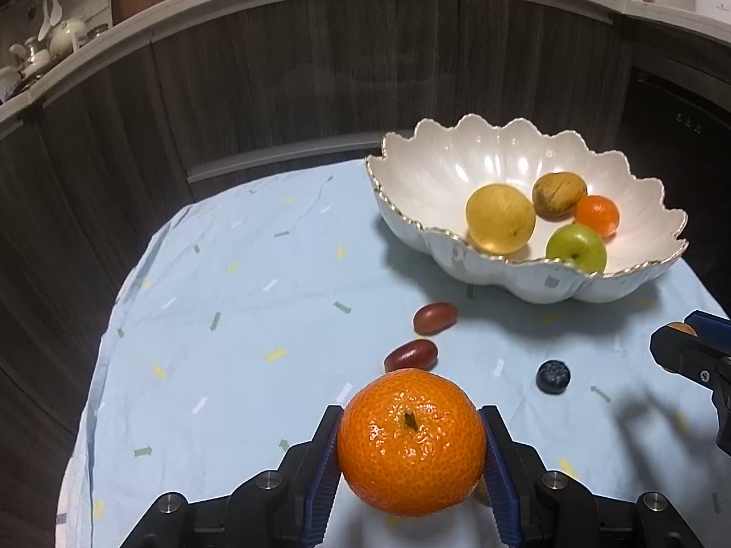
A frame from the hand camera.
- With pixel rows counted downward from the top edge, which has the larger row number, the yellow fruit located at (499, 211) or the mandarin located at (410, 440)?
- the mandarin
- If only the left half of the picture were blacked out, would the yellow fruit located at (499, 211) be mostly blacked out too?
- no
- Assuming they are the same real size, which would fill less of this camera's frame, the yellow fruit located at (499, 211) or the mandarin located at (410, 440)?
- the yellow fruit
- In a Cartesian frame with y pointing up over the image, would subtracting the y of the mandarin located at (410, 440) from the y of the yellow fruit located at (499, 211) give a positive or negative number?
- positive
